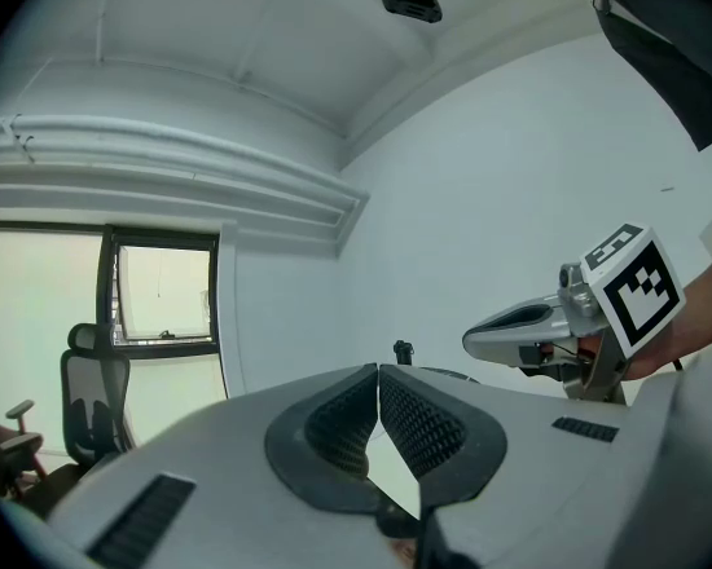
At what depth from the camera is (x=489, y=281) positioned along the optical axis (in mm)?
878

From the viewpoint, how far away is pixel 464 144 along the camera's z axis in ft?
3.04

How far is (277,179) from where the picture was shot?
3.975ft

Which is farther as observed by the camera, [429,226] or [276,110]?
[276,110]

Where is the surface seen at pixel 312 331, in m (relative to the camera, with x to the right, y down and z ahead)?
(-0.374, 0.406, 1.656)

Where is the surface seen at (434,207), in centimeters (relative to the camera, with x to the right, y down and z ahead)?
(48.8, -48.8, 111.2)

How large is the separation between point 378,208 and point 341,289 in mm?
806

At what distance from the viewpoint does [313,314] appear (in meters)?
1.68

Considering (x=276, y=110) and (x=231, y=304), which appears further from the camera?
(x=276, y=110)

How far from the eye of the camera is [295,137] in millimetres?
1583

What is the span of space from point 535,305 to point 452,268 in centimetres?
96.8

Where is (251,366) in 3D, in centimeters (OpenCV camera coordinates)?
(-75.9, 59.4, 129.8)

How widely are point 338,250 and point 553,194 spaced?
5.517 feet

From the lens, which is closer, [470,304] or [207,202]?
[470,304]

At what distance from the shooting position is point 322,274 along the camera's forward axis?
1792 mm

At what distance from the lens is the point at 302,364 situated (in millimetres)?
1554

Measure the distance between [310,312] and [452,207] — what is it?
135.0cm

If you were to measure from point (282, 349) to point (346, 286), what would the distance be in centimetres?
75.7

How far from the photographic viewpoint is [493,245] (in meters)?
0.86

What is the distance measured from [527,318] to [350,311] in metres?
1.61

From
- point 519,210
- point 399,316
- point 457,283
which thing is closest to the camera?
point 519,210

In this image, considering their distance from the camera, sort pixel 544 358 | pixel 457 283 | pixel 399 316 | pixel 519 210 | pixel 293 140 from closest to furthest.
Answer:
pixel 544 358, pixel 519 210, pixel 457 283, pixel 399 316, pixel 293 140

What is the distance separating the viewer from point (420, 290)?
120.7cm
